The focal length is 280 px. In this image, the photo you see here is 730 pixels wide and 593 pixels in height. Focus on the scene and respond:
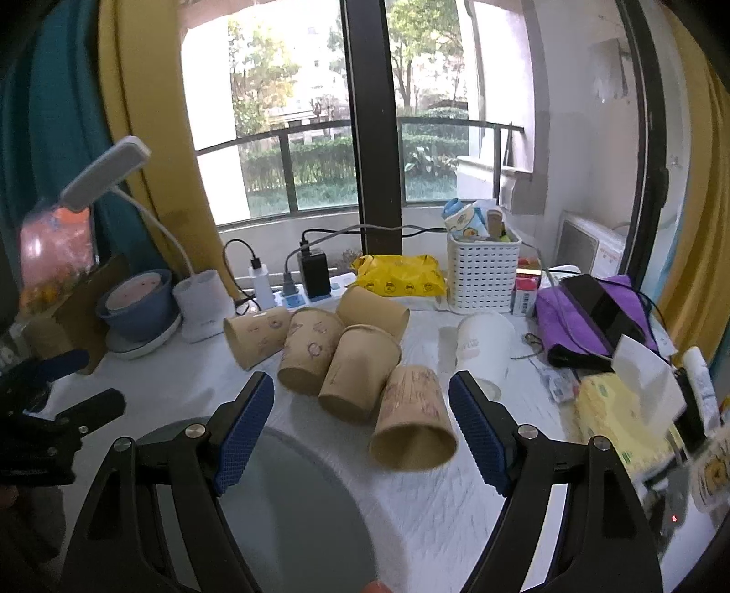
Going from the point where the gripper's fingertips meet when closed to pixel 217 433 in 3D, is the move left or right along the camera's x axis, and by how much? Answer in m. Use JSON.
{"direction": "left", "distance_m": 0.046}

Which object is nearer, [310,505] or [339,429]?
[310,505]

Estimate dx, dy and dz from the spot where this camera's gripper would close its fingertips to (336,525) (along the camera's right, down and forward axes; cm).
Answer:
(-2.1, 14.7, 4.2)

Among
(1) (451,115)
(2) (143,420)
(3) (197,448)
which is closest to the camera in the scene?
(3) (197,448)

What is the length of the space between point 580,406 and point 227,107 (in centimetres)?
218.7

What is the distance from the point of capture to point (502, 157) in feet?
5.805

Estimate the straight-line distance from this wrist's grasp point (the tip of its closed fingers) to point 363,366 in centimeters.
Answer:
13.5

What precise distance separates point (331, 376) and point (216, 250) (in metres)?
0.318

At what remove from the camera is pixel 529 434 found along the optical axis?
0.224 feet

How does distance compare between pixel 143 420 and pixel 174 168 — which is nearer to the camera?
pixel 143 420

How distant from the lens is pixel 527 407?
244mm

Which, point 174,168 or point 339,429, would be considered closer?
point 339,429

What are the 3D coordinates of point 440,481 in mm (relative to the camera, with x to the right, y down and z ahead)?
(69, 158, 199)

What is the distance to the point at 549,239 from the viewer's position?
1.855m

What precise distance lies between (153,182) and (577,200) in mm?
2477

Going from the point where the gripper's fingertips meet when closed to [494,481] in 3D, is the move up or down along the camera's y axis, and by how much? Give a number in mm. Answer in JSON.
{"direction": "down", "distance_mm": 18}

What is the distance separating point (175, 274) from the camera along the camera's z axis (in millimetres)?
430

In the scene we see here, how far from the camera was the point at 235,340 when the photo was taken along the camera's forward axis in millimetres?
344

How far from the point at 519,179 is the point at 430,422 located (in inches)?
79.57

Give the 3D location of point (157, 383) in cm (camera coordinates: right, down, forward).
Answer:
(-29.4, 12.3, 31.4)

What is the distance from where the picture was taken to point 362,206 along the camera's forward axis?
0.482 m

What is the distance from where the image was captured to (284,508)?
0.608 feet

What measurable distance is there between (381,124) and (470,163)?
1.754 m

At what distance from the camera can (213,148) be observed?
5.163 ft

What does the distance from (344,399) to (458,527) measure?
6.05 inches

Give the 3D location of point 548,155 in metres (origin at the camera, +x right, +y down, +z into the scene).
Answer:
(1.344, -1.030, 1.501)

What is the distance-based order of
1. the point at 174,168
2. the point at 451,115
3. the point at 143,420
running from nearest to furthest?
the point at 143,420
the point at 174,168
the point at 451,115
